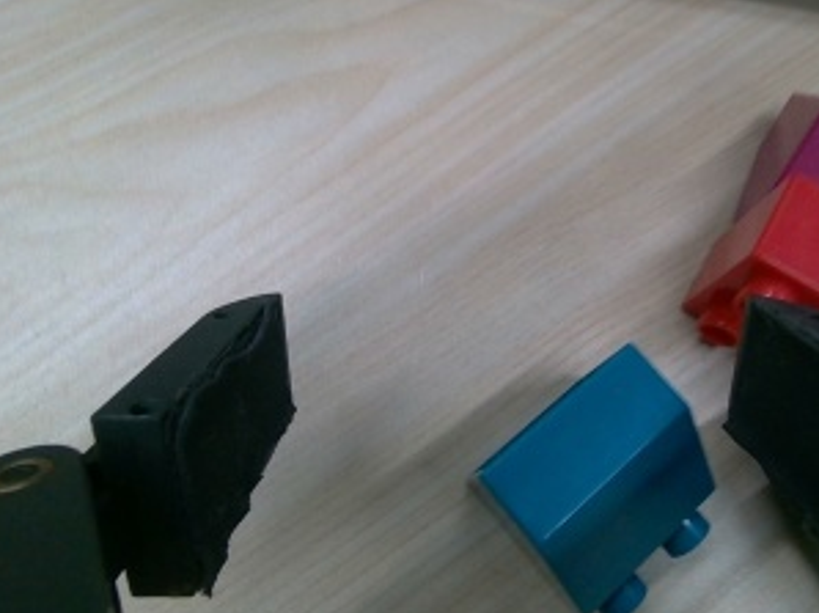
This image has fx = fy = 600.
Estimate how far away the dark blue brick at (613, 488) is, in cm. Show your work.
Real size ≈ 3.2 cm
Edge pixels: (537, 554), (692, 421)
Size in pixels = √((692 - 537)² + (554 - 421)²) = 204 px
Distance = focal length · real size / size in pixels = 600 · 3.2 / 204 = 9.4 cm
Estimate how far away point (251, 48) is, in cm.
14.6
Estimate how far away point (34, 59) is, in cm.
14.2
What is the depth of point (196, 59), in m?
0.144
